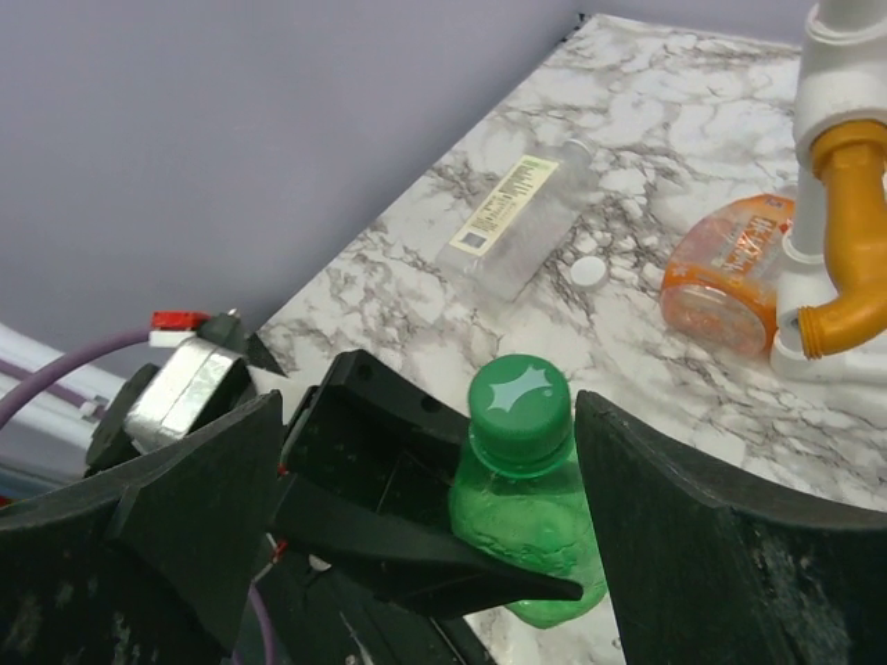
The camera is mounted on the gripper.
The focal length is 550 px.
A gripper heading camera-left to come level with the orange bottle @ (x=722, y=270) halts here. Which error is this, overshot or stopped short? overshot
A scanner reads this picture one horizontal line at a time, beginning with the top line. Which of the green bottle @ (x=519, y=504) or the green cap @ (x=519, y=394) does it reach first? the green cap
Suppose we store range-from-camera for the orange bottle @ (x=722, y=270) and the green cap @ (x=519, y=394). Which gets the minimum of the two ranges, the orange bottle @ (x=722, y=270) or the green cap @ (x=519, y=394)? the green cap
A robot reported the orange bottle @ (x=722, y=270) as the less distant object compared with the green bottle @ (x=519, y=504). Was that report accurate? no
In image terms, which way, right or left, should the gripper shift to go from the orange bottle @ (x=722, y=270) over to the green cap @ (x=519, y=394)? left
